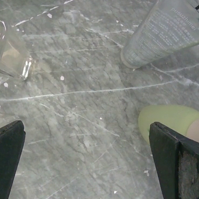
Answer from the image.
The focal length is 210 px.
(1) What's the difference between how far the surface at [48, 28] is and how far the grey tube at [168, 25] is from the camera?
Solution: 0.130 metres
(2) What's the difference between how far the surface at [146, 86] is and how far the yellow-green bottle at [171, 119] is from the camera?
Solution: 0.115 metres
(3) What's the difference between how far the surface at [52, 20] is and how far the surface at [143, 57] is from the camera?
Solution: 0.053 metres
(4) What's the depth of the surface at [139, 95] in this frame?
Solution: 0.392 metres
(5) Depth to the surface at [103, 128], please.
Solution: 0.379 metres
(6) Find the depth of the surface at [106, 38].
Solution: 0.385 metres
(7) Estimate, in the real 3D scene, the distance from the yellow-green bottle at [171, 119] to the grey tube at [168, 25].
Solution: 0.118 metres
